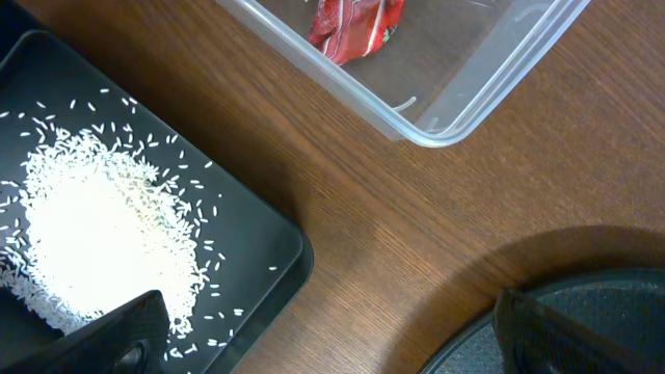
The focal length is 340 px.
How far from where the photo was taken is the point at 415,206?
0.817 ft

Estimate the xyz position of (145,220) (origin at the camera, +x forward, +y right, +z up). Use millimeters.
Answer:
(240, -135, -23)

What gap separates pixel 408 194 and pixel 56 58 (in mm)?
269

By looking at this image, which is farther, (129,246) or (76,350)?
(129,246)

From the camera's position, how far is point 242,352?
240 millimetres

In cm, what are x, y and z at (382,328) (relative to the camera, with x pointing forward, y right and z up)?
(25.3, 3.7, -10.6)

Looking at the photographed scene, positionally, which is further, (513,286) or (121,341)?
(513,286)

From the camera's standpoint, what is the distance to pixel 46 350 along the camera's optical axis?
0.205ft

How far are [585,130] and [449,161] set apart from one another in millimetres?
106

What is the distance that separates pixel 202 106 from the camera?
0.244 m

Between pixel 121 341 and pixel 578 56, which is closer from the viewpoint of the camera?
pixel 121 341

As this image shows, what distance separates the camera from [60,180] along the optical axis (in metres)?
0.238

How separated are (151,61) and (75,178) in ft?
0.325

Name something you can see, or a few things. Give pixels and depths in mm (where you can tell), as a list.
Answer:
- shallow black tray (264, 244): 243 mm
- clear rectangular plastic box (456, 131)
- red crinkled wrapper (353, 24): 215 mm

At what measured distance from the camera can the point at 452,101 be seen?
24.4 centimetres

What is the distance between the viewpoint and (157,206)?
0.240m

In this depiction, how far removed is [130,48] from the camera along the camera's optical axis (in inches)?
9.53

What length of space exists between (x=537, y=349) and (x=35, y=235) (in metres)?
0.307
